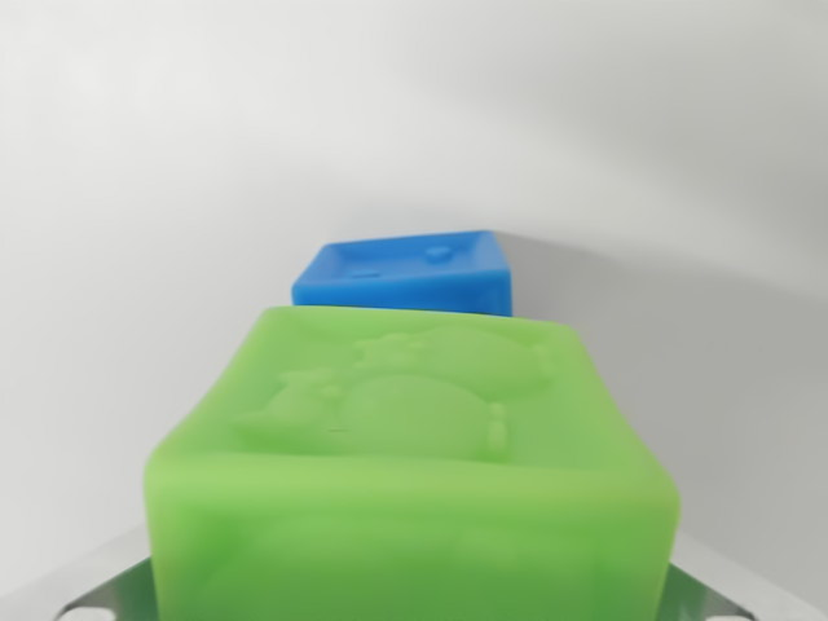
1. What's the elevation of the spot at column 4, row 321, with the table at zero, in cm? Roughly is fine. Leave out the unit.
0
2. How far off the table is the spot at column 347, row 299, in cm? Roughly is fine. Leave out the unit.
5
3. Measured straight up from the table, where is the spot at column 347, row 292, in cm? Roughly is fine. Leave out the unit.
5
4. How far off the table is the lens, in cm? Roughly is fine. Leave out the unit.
21
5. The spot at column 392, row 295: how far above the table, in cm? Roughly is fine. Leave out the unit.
5
